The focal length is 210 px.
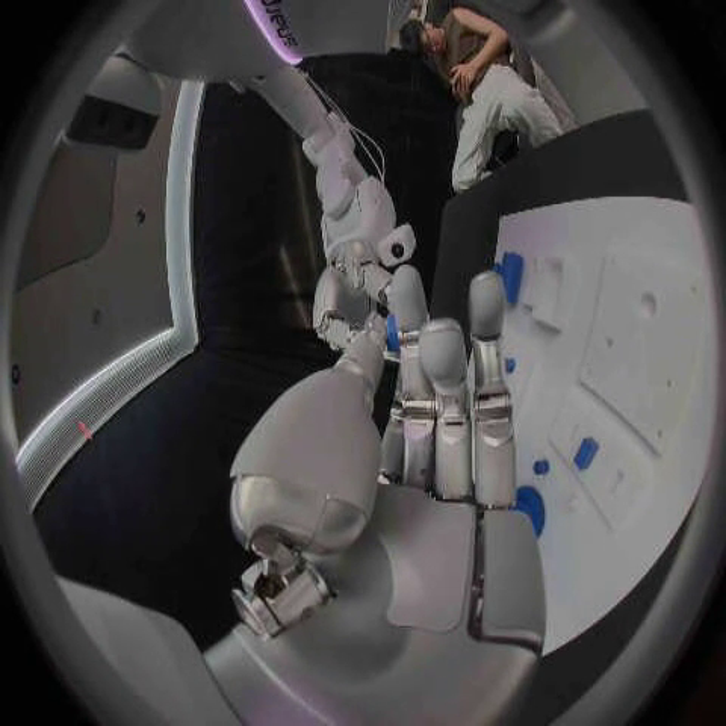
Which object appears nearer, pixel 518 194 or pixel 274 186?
pixel 518 194

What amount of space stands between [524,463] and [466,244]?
16.77 inches

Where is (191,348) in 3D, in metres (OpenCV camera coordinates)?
(-1.454, -0.096, 1.335)

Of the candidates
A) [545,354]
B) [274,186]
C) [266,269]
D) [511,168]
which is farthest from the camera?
[266,269]

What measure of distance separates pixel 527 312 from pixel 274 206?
135.7 cm

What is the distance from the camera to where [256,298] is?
1312mm

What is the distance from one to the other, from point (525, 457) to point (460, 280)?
0.395 metres

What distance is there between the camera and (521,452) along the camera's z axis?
22.6cm

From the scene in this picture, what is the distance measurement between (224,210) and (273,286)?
56.7 centimetres

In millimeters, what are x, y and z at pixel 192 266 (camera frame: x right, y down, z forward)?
(-1278, -567, 1125)

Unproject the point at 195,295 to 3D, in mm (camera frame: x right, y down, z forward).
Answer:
(-1299, -411, 1211)

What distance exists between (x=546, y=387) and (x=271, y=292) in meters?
1.470

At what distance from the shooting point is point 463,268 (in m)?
0.474

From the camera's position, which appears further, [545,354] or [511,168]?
[511,168]

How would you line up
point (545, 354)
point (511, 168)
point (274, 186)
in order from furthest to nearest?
1. point (274, 186)
2. point (511, 168)
3. point (545, 354)

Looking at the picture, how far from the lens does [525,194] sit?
221 millimetres

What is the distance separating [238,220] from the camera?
3.526 feet

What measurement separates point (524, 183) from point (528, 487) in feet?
1.182

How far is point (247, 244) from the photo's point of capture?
3.767 feet

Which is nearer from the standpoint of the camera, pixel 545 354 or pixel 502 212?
pixel 545 354

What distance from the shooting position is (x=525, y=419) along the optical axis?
0.227m

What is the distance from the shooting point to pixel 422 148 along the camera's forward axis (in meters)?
1.031

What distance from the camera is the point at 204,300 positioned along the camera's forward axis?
1.280 metres
